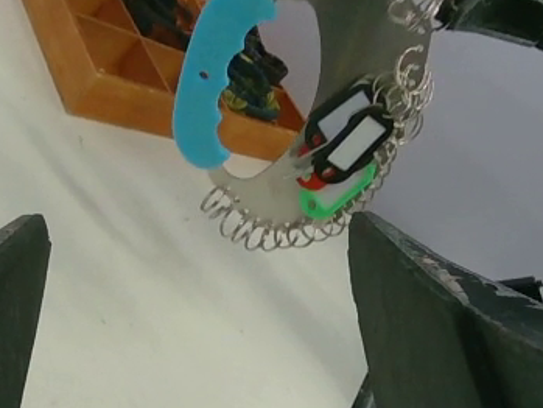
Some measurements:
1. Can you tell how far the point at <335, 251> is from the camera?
About 0.697 m
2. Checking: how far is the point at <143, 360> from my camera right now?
About 0.392 m
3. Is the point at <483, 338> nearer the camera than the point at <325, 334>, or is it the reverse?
The point at <483, 338>
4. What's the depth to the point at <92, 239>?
About 0.428 m
